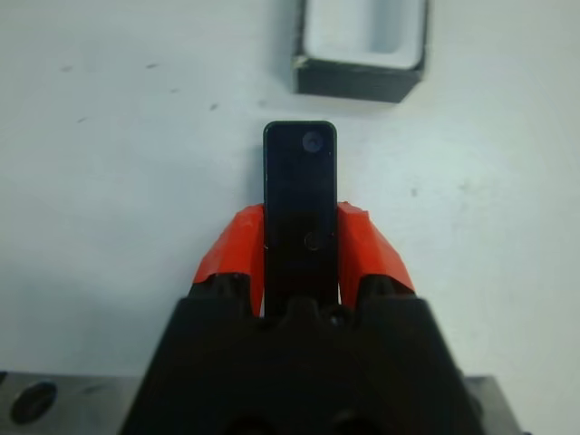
the point at [471, 310] camera depth: 118mm
the point at [544, 170] depth (from camera): 119mm
the point at [147, 331] z-depth: 110mm
viewer distance to the point at [233, 137]: 112mm
